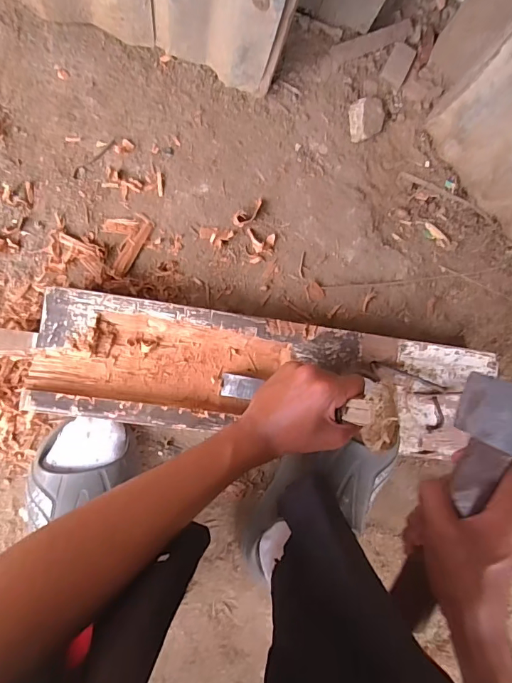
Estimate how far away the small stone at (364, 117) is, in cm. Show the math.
Endpoints: (366, 97), (366, 140)
Real size ~ 5.9 cm
Apparent size = 140 - 97 = 43 px
Focal length ~ 430 px
Distance from the camera = focal length * real size / apparent size = 430 * 5.9 / 43 = 59.0 cm
